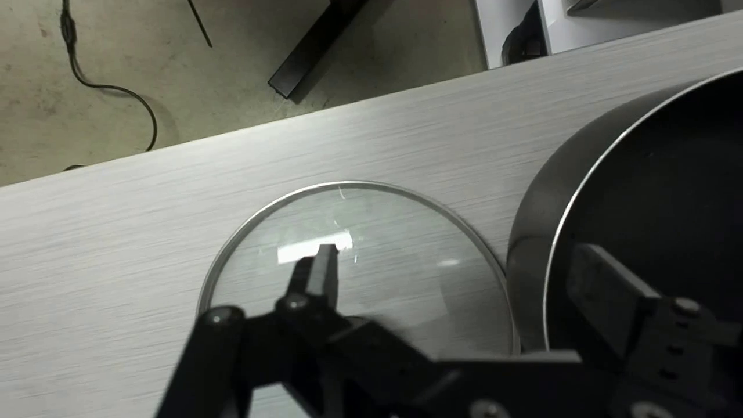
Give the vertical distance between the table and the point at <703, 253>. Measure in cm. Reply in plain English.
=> Its height is 2.4 cm.
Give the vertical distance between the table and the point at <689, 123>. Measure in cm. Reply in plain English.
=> It's 3.9 cm up.
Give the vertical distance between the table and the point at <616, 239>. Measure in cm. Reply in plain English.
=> Its height is 2.6 cm.
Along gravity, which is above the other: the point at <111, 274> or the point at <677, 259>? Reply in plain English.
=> It's the point at <677, 259>.
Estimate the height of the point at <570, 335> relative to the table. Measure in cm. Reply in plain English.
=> It's 4.7 cm up.
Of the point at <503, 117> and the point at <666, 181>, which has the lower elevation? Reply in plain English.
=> The point at <503, 117> is lower.
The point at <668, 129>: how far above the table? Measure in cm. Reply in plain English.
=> Its height is 3.6 cm.
